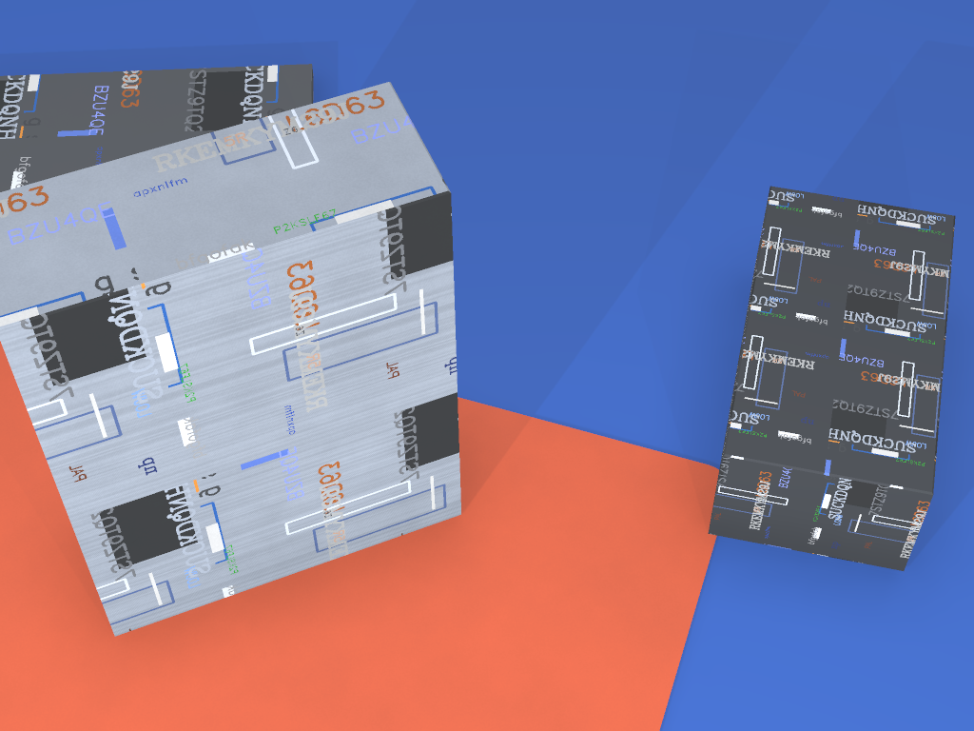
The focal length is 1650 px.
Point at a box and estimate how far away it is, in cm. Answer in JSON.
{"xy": [838, 380], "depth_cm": 73.7}
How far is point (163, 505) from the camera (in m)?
0.673
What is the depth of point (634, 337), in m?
0.837
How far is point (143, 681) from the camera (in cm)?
72.1
